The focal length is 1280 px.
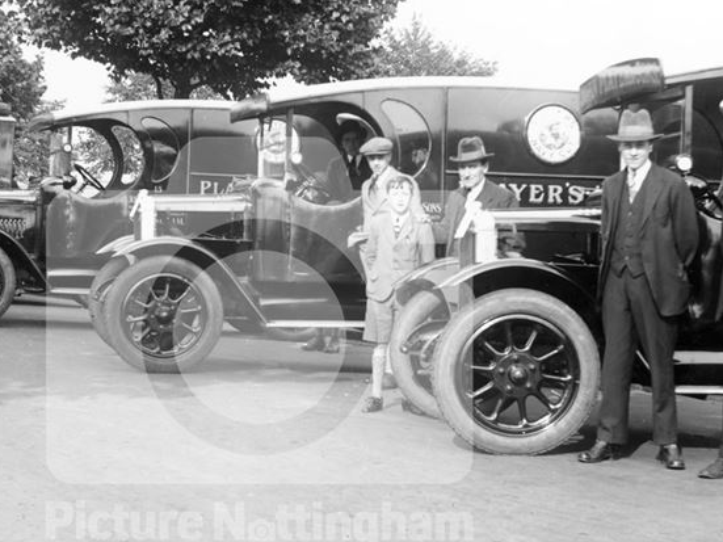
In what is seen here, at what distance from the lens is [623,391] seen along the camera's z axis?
6.74m

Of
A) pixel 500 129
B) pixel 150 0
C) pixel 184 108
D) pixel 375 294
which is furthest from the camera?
pixel 150 0

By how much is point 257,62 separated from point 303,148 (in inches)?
538

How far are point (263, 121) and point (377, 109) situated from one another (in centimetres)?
91

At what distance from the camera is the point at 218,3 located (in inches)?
863

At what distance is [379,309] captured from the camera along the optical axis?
829cm

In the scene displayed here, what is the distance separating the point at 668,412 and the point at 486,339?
1.01 m

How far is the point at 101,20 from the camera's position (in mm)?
22545

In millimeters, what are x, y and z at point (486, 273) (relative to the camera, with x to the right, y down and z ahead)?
(678, 17, 7079)

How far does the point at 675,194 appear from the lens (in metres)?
6.57

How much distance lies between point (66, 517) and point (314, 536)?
1023 millimetres

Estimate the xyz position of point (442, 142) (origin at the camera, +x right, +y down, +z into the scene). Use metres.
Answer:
(0.63, -1.00, 10.15)

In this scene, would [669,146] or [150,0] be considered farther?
[150,0]

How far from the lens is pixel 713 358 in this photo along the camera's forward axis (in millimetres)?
7155

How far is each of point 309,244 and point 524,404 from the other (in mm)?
3311

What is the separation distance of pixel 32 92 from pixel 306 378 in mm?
24168

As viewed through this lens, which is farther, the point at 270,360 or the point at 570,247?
the point at 270,360

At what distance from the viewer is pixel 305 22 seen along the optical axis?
22.4 meters

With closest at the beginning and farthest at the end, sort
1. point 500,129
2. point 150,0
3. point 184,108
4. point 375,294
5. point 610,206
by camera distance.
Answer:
point 610,206 → point 375,294 → point 500,129 → point 184,108 → point 150,0

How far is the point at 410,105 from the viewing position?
32.9 ft

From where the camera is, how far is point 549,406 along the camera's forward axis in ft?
22.6

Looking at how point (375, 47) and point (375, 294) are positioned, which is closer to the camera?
point (375, 294)

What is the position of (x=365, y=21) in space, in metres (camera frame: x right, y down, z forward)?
(0.05, -4.34, 22.69)
